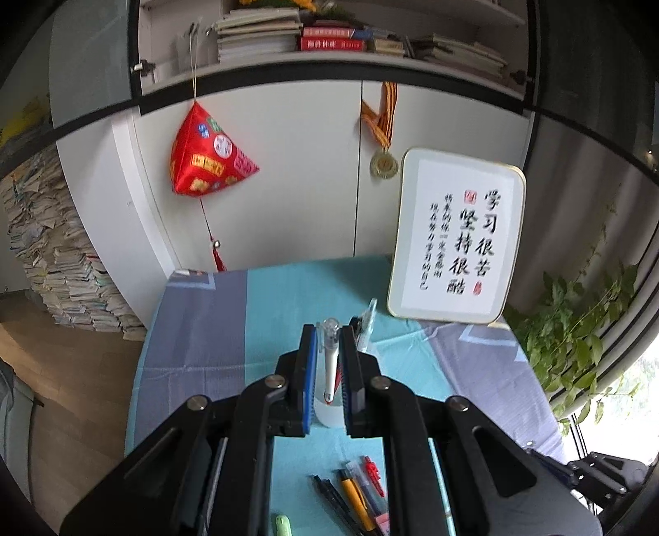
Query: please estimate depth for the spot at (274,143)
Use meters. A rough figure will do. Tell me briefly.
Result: It's about 0.49 metres away.
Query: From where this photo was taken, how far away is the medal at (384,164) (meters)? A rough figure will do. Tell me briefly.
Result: That's 0.55 metres.
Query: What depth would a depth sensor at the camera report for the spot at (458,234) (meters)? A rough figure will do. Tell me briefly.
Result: 0.31 metres or so.
